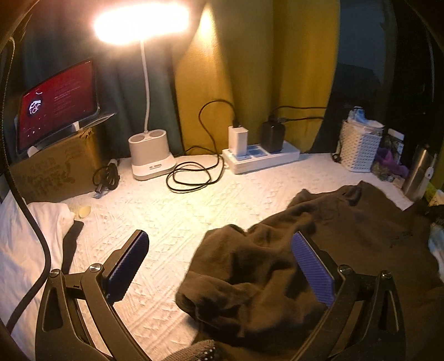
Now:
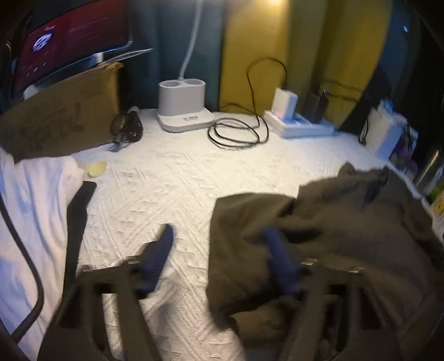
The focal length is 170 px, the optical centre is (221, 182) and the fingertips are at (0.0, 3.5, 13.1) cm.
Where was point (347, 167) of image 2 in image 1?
[300, 195]
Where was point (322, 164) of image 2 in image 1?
[273, 195]
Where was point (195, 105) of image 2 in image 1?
[160, 153]
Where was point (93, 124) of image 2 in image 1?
[80, 177]
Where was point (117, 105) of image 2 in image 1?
[96, 161]
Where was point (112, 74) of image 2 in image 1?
[88, 139]
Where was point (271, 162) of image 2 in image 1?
[215, 201]
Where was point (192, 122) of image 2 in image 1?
[156, 170]
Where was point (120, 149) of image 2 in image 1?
[102, 196]
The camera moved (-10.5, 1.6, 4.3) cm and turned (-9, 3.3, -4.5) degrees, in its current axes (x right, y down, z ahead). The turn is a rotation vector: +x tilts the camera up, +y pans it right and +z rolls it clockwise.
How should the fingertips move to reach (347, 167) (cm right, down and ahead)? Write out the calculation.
Same point in image 1: (300, 195)
Lens distortion: too large to triangulate
Estimated depth ≈ 24.4 cm
Right of the camera ≈ 22.8 cm
Down from the camera ≈ -2.8 cm
From the fingertips = (right, down, depth) - fingertips = (22.8, -2.8, 24.4) - (0.0, 3.5, 13.1) = (22.8, -6.3, 11.3) cm
If I closed now, would that point be between the fingertips? no
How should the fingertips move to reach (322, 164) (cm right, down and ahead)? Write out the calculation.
Same point in image 1: (273, 195)
Lens distortion: too large to triangulate
Estimated depth ≈ 26.9 cm
Right of the camera ≈ 18.4 cm
Down from the camera ≈ -3.4 cm
From the fingertips = (right, down, depth) - fingertips = (18.4, -3.4, 26.9) - (0.0, 3.5, 13.1) = (18.4, -6.9, 13.8) cm
If I closed now, would that point be between the fingertips? no
